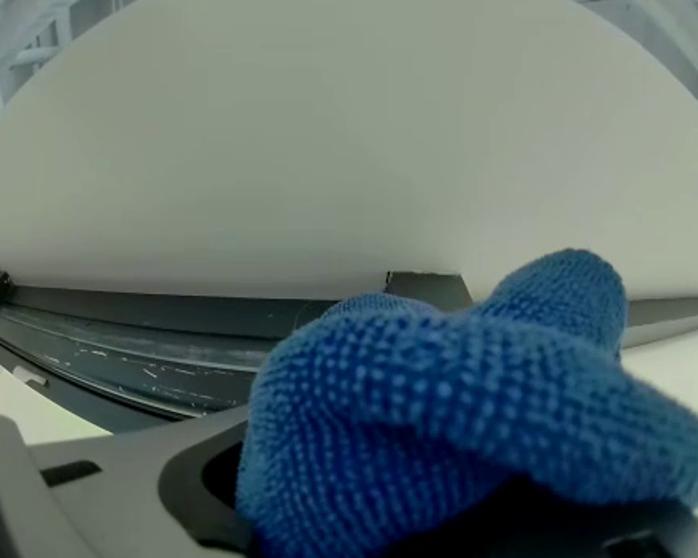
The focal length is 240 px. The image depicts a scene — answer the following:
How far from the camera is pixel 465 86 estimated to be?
0.121 meters

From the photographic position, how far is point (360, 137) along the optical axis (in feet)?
0.488

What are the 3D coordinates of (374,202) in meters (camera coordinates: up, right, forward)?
(0.060, 0.020, 0.183)

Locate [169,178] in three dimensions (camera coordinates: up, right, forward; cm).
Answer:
(8.4, -15.0, 16.4)

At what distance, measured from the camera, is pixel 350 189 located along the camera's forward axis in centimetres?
17.6

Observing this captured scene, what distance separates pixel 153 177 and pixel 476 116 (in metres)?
0.256

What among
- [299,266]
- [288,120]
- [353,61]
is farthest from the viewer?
[299,266]

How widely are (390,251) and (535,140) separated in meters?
0.149

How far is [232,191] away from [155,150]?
0.247ft

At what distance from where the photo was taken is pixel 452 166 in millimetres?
160

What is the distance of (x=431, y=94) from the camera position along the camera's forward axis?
127mm

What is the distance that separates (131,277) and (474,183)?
1.287 feet

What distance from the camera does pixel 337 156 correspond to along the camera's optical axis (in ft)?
0.520

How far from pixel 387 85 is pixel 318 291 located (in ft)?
0.636

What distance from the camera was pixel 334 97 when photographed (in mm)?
131

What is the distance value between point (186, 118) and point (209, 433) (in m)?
0.194

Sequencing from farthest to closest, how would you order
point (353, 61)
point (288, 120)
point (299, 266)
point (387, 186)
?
point (299, 266)
point (387, 186)
point (288, 120)
point (353, 61)

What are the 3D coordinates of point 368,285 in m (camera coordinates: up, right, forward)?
(-0.007, 0.020, 0.245)

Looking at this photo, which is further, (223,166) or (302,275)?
(302,275)

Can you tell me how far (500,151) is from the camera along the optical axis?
0.149m

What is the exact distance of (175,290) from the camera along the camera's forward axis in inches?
10.13

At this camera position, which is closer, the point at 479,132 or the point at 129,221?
the point at 479,132
